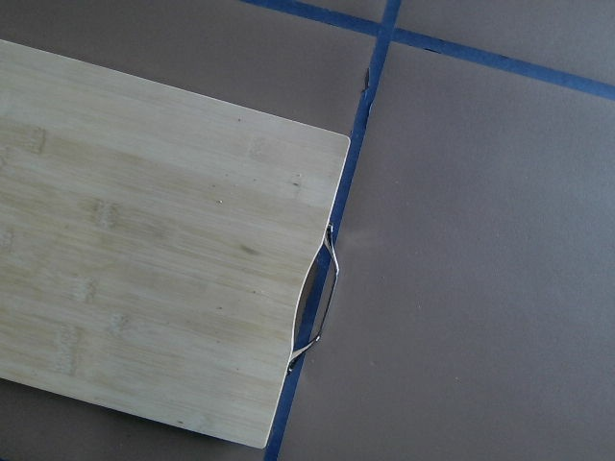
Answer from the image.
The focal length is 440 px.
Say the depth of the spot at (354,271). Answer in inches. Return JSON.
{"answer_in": 13.4}
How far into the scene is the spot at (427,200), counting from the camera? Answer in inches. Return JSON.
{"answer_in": 13.4}
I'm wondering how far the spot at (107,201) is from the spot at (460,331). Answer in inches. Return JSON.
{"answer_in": 11.2}
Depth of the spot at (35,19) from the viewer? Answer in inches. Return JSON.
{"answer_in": 13.2}
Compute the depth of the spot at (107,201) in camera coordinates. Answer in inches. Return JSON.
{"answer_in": 12.9}
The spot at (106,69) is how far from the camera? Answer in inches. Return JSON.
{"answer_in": 12.9}
